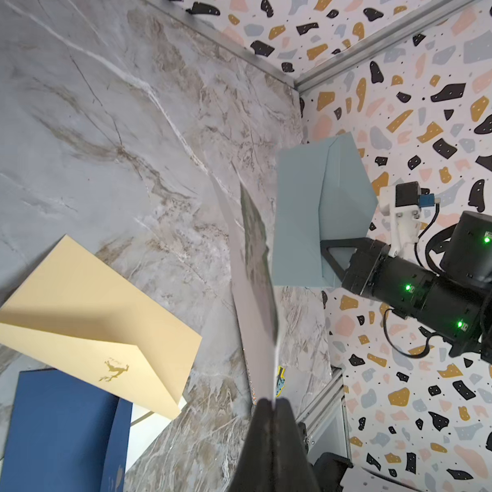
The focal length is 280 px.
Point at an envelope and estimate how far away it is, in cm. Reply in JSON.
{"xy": [76, 318], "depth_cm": 29.6}
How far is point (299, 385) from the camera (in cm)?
61.4
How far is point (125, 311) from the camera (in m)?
0.338
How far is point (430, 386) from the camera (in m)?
0.650
